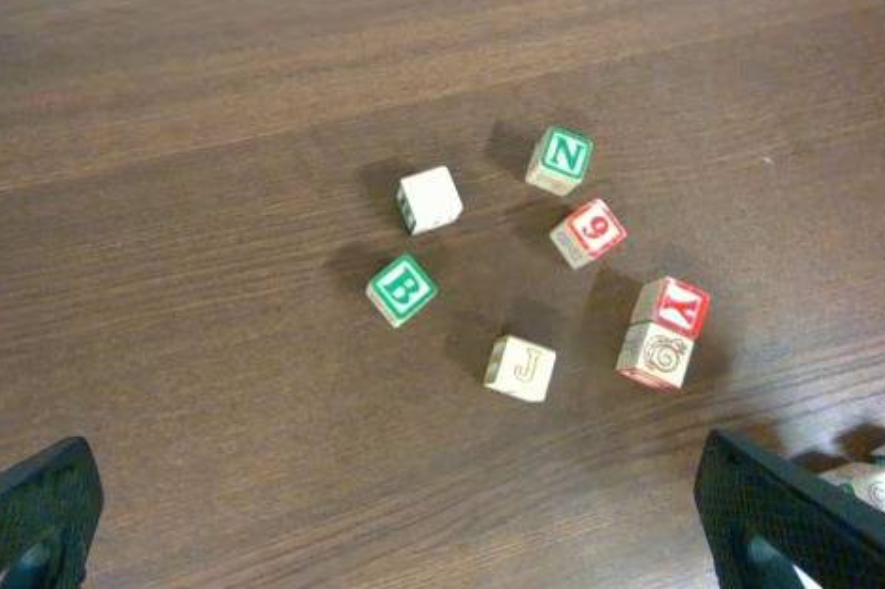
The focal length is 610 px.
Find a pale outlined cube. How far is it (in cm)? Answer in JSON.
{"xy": [558, 166], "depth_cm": 39.3}
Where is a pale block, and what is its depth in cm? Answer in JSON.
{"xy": [520, 362], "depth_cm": 35.8}
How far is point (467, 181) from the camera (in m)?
0.418
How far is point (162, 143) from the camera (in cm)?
40.1
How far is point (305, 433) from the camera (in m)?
0.365
